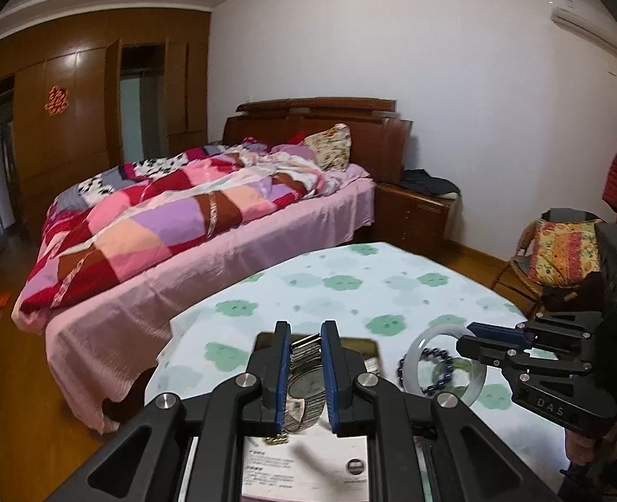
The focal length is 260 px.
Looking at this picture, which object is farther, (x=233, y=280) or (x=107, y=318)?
(x=233, y=280)

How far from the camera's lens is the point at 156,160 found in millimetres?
1822

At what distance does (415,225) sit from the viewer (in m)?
1.593

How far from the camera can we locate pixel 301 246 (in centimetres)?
121.1

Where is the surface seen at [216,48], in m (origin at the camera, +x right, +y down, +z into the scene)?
(-1.182, -2.691, 2.544)

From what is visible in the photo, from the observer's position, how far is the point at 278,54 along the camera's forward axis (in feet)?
6.936

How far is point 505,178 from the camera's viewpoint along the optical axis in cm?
140.0

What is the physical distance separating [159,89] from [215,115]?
0.873 meters

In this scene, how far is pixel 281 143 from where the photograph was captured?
7.105 feet

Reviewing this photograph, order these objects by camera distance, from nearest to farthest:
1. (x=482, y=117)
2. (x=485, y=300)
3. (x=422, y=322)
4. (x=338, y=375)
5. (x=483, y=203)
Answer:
(x=338, y=375), (x=422, y=322), (x=485, y=300), (x=482, y=117), (x=483, y=203)

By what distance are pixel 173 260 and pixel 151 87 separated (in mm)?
3244

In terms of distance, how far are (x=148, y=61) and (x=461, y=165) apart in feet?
12.860

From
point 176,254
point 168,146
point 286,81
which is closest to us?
point 176,254

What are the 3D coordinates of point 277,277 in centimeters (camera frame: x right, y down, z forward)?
(-5.6, 4.7, 46.7)

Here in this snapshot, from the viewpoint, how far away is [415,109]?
1.630 meters

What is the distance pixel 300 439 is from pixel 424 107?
6.671 ft

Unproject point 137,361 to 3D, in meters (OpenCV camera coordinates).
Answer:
(-0.550, 0.350, 0.663)

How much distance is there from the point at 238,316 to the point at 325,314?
132mm

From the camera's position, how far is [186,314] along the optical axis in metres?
0.387

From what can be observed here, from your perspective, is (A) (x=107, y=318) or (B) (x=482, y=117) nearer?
(A) (x=107, y=318)

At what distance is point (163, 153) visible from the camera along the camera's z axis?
2790 millimetres

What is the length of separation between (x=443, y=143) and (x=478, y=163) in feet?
0.970

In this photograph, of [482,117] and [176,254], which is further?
[482,117]
